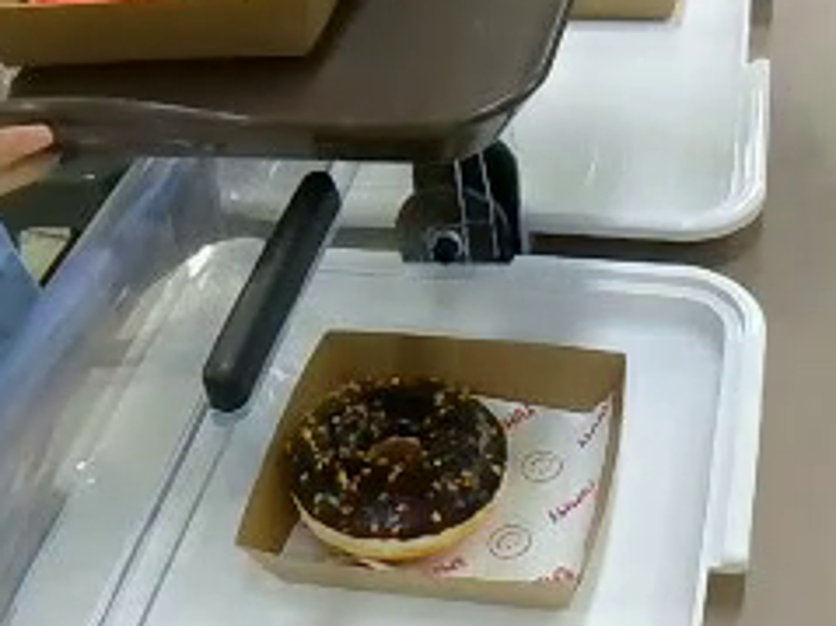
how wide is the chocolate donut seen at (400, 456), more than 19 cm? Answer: No
